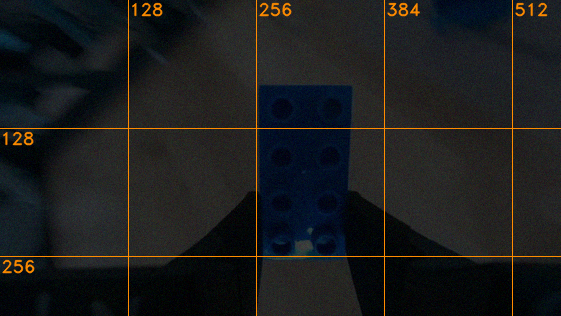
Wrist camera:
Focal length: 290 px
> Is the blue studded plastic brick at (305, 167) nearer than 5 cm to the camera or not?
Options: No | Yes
No
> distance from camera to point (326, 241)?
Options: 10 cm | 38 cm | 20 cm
10 cm
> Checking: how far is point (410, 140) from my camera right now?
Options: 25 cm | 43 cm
25 cm
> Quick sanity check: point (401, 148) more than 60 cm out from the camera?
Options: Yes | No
No
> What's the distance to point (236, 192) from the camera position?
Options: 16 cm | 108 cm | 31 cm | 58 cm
31 cm
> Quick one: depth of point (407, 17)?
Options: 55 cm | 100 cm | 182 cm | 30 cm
30 cm
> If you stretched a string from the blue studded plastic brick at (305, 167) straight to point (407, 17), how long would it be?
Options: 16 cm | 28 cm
28 cm
